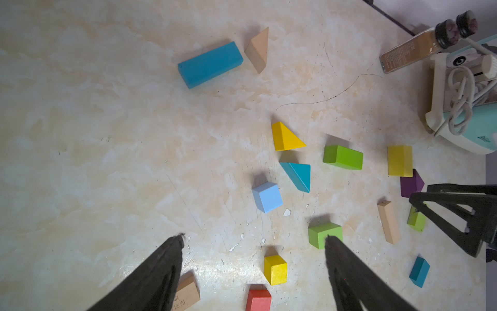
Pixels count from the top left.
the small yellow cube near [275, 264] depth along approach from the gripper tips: 8.7cm
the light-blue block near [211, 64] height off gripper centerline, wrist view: up 7.8cm
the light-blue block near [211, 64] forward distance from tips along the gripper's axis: 20.4cm
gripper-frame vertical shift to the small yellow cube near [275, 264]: down 15.9cm
